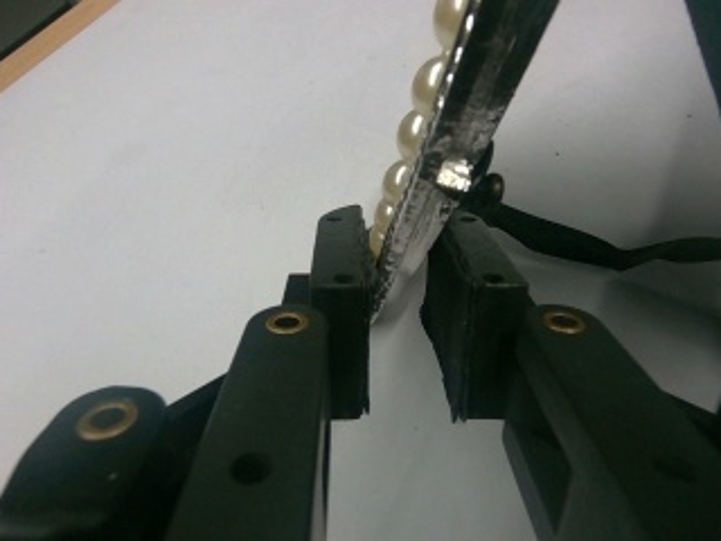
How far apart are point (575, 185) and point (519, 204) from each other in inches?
0.79

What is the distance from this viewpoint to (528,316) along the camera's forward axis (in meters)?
0.08

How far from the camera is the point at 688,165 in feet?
0.53

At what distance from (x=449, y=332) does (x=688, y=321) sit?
83 mm

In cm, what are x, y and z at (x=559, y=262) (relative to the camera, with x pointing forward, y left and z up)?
(15.2, -6.2, 0.2)

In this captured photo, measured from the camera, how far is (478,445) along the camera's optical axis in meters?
0.13

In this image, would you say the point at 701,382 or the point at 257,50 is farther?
the point at 257,50

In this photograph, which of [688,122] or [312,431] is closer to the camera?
[312,431]

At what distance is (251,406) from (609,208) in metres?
0.14

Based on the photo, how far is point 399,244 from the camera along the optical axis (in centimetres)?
8.9

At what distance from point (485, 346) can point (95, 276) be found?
16.7 centimetres

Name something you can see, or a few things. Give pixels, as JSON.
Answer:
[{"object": "thin black cord", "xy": [609, 249]}]

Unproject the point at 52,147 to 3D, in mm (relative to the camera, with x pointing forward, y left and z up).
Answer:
(254, 159, 64)

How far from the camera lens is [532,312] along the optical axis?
80mm

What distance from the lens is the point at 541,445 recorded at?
7.6cm

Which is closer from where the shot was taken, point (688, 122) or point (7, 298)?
point (688, 122)

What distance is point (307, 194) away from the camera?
0.19m

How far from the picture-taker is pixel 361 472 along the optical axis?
130 mm
